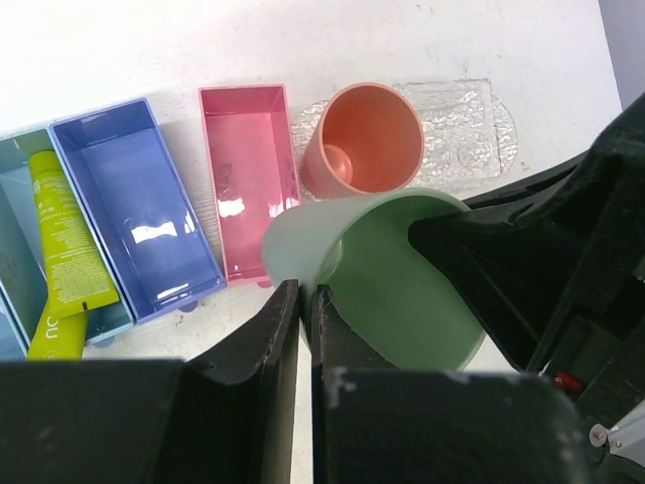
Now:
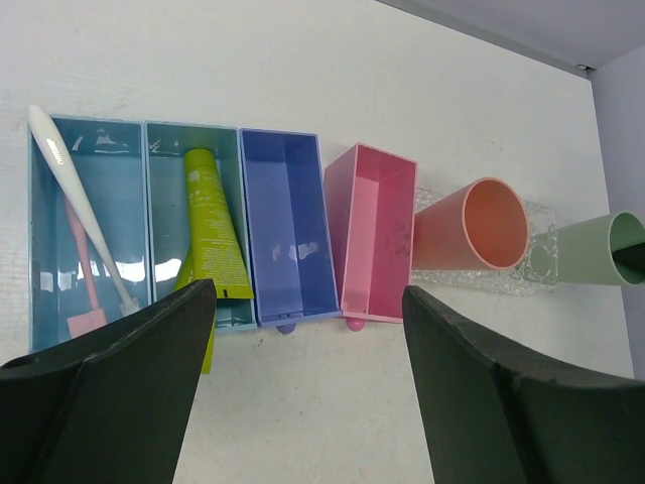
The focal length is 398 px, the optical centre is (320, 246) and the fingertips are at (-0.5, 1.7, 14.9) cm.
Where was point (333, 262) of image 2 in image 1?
[203, 233]
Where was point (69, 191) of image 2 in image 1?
out of view
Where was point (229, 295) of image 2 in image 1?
[89, 307]
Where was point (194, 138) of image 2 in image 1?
[28, 144]
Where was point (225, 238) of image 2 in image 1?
[76, 247]
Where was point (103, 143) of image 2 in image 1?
out of view
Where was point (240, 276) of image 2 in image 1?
[101, 282]
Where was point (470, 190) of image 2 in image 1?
[327, 111]
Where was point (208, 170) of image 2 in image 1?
[48, 176]
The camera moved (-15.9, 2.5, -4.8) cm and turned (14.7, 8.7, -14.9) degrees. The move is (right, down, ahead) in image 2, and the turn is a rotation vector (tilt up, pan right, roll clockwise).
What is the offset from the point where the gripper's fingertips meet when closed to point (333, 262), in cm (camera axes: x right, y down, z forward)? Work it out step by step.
In image 1: (203, 233)
Lens distortion: small
With the camera's turn undone = (203, 233) rotated by (-14.7, -8.7, 14.9) degrees = (126, 297)
Parallax in x = 126 - 333 = -207 px
Pixels from centre = 126 - 320 = -194 px
Depth = (focal length * move right - pixels from centre * move ahead) / parallax = (398 * (-15.9) - (-194) * (-4.8)) / (-207) = (-6328.2 - 931.2) / (-207) = -7259.4 / (-207) = 35.1 cm
Right of the camera = (x - centre x) * depth / focal length = (333 - 320) * 35.1 / 398 = 1.1 cm
Down from the camera = (y - centre y) * depth / focal length = (262 - 246) * 35.1 / 398 = 1.4 cm
Offset = (right, down, depth) - fingertips = (1.1, 1.4, 35.1) - (-0.5, 1.7, 14.9) = (1.6, -0.3, 20.2) cm
If I closed now, would that point be between the fingertips? no
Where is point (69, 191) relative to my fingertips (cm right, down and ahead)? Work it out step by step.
In image 1: out of view, so can't triangulate
Estimated depth: about 28.1 cm
Right of the camera: about -18.0 cm
Down from the camera: about -4.0 cm
Offset = (right, down, depth) - fingertips = (-18.0, -4.0, 28.1) - (-0.5, 1.7, 14.9) = (-17.5, -5.7, 13.2) cm
If I closed now, would that point be between the fingertips? no
